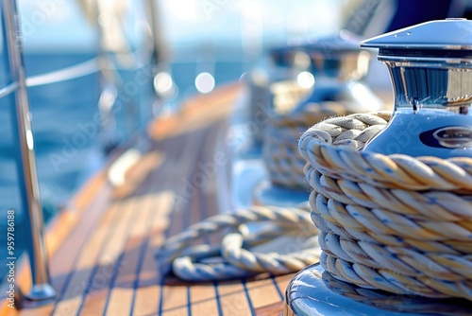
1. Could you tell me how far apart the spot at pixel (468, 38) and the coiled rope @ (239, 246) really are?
Somewhere around 1.5 feet.
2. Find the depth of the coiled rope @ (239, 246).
Around 4.8 feet.
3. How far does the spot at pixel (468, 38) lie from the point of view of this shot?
The depth is 3.9 feet.
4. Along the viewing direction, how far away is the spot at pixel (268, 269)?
Approximately 4.7 feet.
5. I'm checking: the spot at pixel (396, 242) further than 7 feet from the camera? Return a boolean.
false
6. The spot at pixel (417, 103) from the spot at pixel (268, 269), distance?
It's about 1.1 feet.
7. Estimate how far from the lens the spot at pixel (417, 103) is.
The spot at pixel (417, 103) sits about 4.0 feet away.
